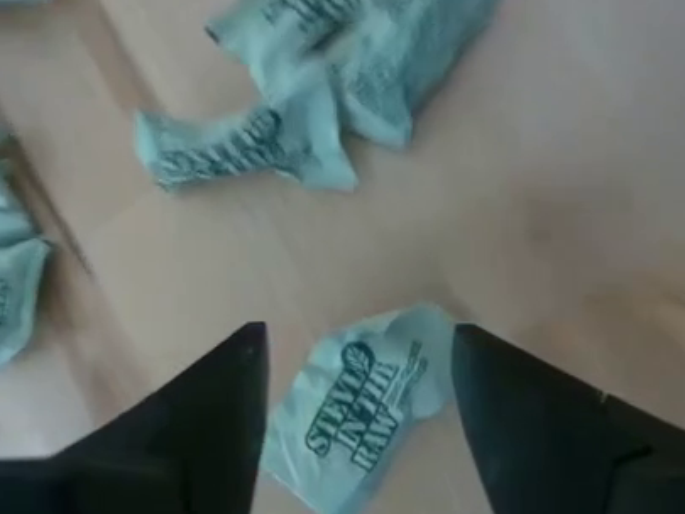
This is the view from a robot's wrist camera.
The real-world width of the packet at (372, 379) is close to 3 cm.
